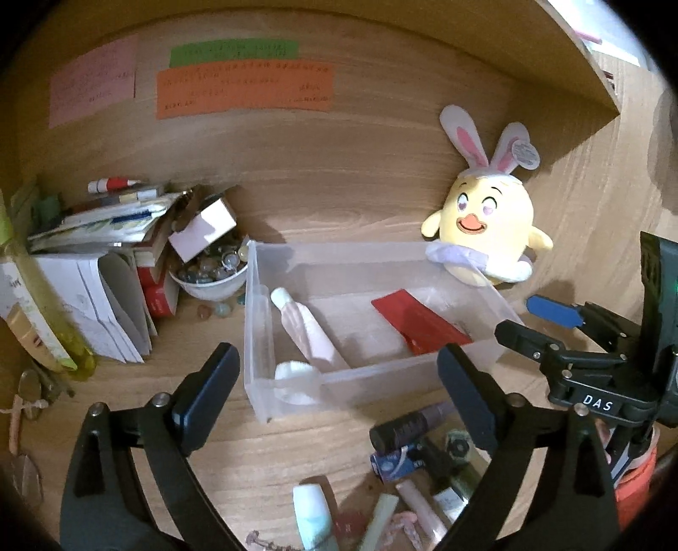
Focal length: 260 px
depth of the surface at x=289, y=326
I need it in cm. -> 26.4 cm or so.
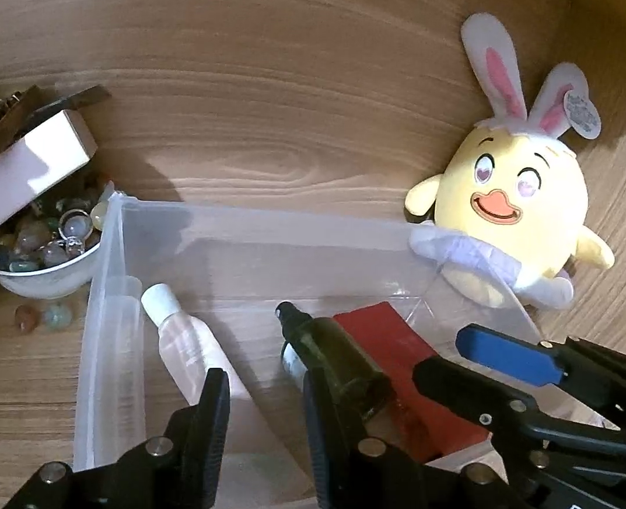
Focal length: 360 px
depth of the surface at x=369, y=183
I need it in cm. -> 34.9 cm or so.
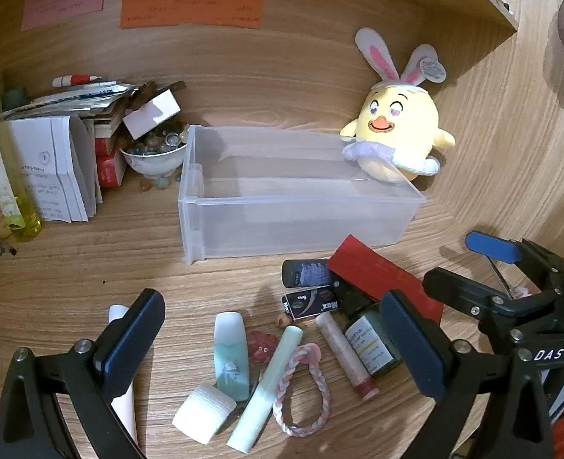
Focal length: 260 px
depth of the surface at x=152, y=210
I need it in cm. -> 28.4 cm or so.
